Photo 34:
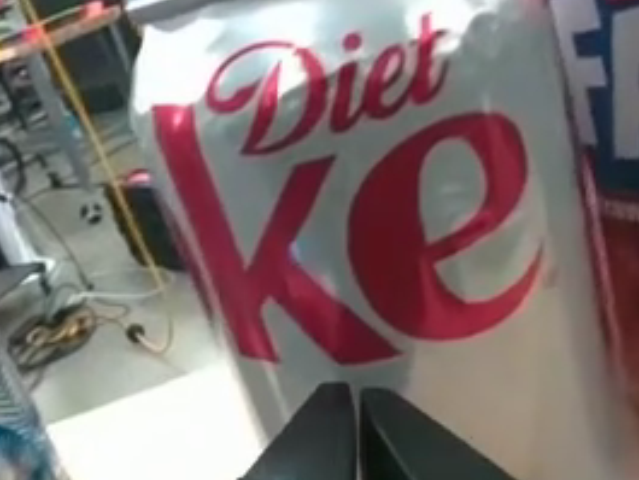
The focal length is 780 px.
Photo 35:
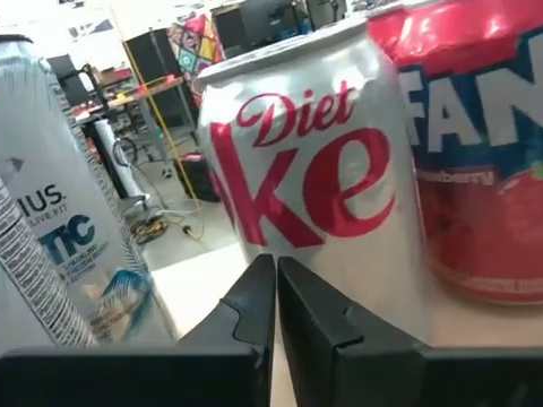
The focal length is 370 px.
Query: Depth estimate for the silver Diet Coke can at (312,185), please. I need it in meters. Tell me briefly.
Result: The distance between the lens and the silver Diet Coke can at (312,185) is 0.102 meters.
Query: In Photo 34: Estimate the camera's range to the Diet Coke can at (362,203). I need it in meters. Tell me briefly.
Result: The range from the camera to the Diet Coke can at (362,203) is 0.100 meters.
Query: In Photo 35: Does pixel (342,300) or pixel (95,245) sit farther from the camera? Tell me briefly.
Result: Of pixel (342,300) and pixel (95,245), the one with the larger depth is pixel (95,245).
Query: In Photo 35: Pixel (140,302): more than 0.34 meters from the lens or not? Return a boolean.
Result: false
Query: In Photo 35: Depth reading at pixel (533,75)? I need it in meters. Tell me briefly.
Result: The depth of pixel (533,75) is 0.112 meters.
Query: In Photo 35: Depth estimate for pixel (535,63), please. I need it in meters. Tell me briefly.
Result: Pixel (535,63) has a depth from the camera of 0.111 meters.
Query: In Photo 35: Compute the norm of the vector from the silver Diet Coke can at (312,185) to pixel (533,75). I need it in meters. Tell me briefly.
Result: The Euclidean distance from the silver Diet Coke can at (312,185) to pixel (533,75) measures 0.073 meters.
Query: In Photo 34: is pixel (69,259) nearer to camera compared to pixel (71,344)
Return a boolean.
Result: false
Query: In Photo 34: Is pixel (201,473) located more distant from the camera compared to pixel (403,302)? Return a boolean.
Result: true
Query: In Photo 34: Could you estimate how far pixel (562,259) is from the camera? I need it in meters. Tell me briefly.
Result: Pixel (562,259) sits 0.115 meters from the camera.
